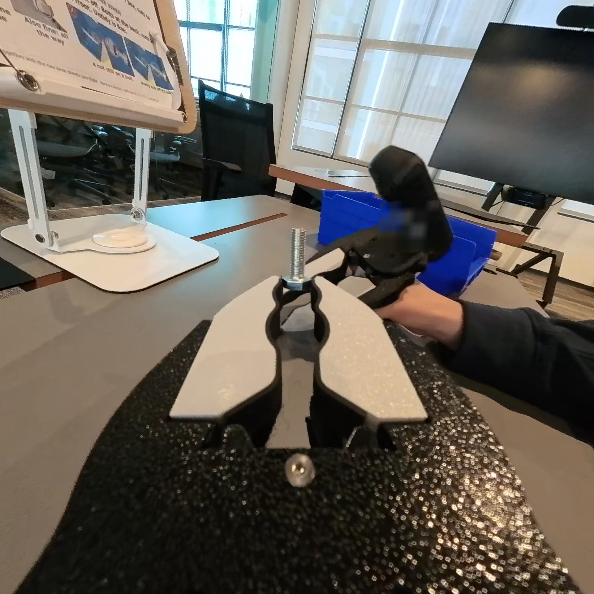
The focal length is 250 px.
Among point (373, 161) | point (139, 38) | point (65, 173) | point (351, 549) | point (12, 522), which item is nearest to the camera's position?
point (351, 549)

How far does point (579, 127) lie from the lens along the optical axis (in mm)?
1875

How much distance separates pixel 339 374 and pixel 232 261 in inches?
13.09

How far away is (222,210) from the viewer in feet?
1.958

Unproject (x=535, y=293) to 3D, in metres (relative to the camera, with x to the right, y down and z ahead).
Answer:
(2.565, -0.035, 2.685)

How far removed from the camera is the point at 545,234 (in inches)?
124.13

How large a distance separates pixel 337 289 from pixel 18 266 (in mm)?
349

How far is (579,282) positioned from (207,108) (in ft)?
15.074

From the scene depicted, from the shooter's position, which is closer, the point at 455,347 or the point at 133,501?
the point at 133,501

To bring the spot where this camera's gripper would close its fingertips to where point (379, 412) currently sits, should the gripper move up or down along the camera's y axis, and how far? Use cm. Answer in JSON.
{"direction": "down", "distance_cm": 3.9}

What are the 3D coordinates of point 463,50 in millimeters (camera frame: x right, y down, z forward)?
(1936, -2867, 2896)

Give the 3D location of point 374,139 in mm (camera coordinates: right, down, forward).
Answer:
(1127, -2283, 3624)

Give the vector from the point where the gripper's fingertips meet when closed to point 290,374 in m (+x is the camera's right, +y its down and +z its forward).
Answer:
(-0.006, 0.076, 0.072)

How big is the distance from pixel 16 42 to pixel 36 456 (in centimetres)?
29.0

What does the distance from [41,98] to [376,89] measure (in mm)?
4359

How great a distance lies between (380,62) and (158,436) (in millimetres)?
4604

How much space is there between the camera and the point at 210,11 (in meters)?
3.748

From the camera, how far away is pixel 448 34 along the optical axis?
2.902 meters

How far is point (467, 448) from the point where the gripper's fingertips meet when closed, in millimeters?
105

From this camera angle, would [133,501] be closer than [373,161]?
Yes

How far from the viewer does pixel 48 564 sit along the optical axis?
0.041 meters

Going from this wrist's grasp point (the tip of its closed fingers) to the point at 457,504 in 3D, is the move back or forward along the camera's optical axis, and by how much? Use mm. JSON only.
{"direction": "back", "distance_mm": 99}

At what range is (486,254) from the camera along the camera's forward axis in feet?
1.632

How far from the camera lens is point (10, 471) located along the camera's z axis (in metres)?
0.126

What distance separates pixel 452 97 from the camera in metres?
3.094

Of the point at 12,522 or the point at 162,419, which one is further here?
the point at 12,522

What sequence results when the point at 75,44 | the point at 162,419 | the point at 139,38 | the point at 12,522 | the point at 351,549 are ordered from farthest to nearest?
the point at 139,38 → the point at 75,44 → the point at 12,522 → the point at 162,419 → the point at 351,549
